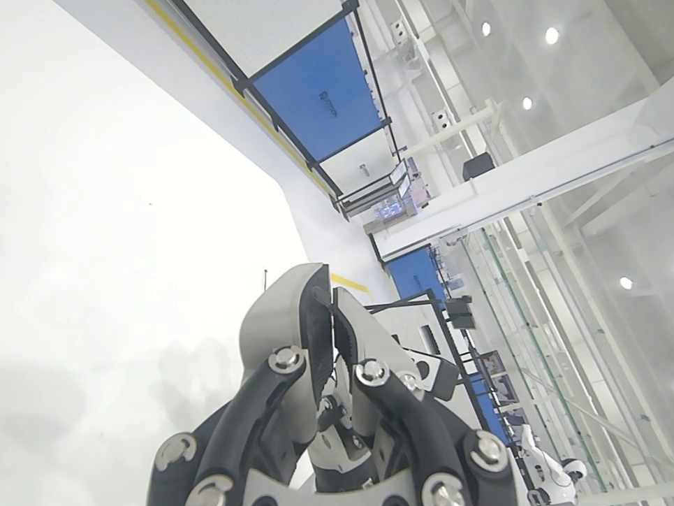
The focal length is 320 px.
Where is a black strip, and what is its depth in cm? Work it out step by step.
Pixel: (352, 2)
Edge pixels: (236, 88), (357, 0)
Apparent span = sqrt((357 - 236)^2 + (88 - 0)^2) = 150 px
Actual span ≈ 96.3 cm
Depth = focal length * actual span / apparent span = 320 * 96.3 / 150 = 205.4 cm
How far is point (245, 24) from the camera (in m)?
1.907
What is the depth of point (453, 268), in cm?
471.7
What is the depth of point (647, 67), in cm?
230.6
